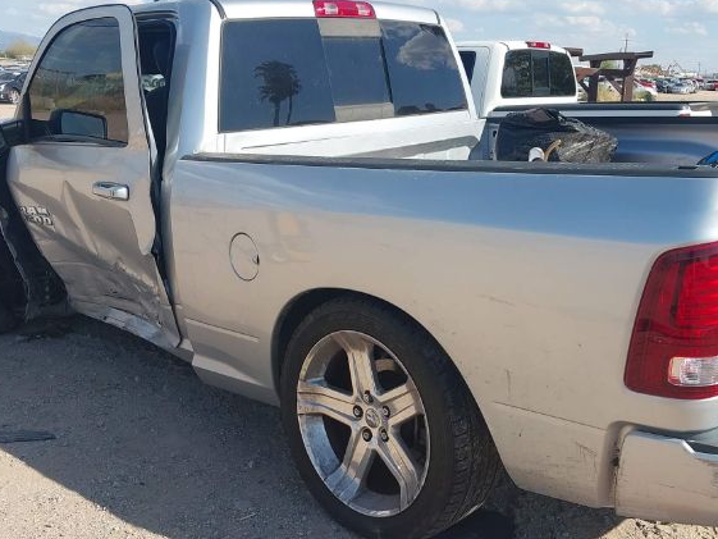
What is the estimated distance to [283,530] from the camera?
3.33 m

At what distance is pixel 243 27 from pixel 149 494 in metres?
2.07

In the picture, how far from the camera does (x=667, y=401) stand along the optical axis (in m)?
2.26

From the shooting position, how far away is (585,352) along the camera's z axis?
236 centimetres

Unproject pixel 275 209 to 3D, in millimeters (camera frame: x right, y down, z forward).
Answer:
(-303, -220, 3174)

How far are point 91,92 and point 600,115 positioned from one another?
2958 millimetres

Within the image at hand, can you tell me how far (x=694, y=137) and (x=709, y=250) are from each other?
2674mm

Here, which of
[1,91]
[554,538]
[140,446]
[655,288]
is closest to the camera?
[655,288]

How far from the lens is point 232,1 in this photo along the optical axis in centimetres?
389

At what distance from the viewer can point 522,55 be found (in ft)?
29.9

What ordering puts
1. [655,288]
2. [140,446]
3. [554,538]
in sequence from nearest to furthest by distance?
[655,288], [554,538], [140,446]

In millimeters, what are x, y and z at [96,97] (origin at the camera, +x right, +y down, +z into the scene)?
(-1249, -819, 4205)

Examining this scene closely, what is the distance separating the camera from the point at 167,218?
12.1ft

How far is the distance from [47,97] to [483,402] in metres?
3.09

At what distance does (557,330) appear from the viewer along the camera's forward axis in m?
2.40

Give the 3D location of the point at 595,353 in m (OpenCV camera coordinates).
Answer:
(0.66, 0.24, 2.34)

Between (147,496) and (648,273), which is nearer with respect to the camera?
(648,273)

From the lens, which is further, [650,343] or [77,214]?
[77,214]

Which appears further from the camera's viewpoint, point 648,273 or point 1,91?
point 1,91

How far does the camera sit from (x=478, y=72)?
28.3ft

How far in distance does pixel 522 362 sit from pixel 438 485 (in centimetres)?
61

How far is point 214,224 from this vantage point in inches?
135

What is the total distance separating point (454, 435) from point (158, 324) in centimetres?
190
